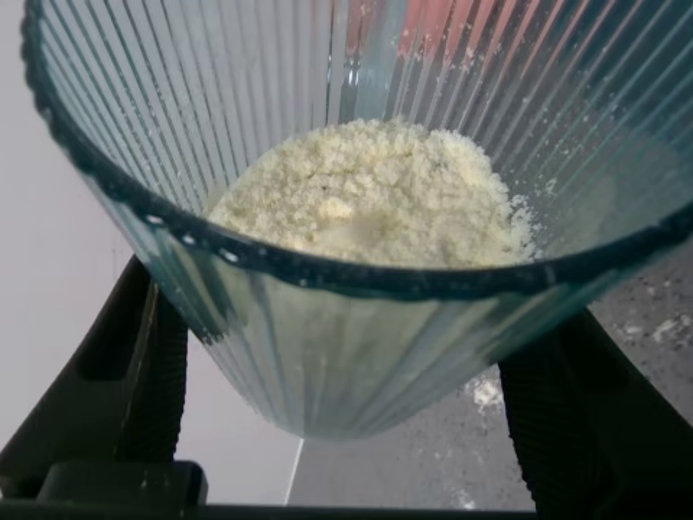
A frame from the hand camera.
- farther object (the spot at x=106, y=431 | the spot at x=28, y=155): the spot at x=28, y=155
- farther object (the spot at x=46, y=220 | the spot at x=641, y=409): the spot at x=46, y=220
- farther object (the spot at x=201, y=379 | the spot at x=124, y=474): the spot at x=201, y=379
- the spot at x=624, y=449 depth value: 7 cm
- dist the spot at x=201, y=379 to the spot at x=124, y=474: 46 cm
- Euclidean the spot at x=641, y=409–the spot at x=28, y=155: 38 cm
